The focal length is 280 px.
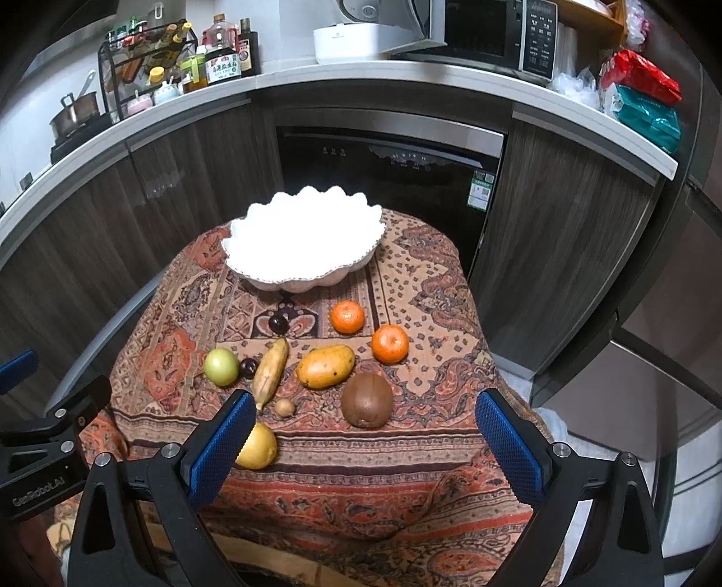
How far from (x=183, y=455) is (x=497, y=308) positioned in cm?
75.1

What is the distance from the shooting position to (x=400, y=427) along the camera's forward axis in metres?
0.298

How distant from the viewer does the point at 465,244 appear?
0.615 m

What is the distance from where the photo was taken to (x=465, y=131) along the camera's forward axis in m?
0.427

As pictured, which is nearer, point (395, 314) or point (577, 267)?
point (395, 314)

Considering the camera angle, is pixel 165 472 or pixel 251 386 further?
pixel 251 386

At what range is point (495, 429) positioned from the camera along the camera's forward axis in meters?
0.089

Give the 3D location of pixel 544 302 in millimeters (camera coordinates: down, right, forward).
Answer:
(-20, 446, 588)

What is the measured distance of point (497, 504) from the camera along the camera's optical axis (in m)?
0.190

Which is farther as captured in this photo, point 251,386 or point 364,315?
point 364,315

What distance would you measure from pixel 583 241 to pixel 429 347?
1.370ft

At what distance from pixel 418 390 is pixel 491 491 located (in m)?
0.154

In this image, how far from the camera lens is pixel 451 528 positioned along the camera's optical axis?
0.191m

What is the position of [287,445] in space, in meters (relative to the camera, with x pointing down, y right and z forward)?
(0.153, -0.087, 0.282)

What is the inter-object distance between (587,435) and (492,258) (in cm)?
56.2

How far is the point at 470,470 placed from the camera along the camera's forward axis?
23.3 cm

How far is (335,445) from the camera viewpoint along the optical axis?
28.4 centimetres
